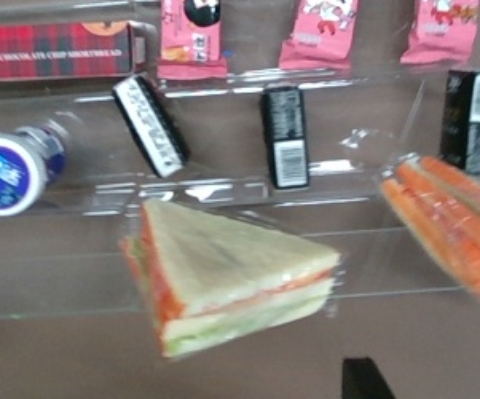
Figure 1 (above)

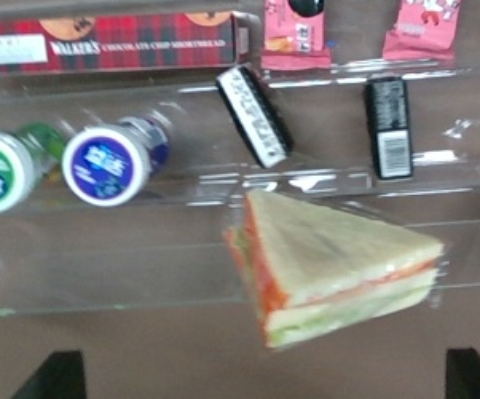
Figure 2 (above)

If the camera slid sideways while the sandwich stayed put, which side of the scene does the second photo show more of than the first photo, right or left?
left
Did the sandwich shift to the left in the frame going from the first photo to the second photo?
no
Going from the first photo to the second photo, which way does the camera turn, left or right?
left
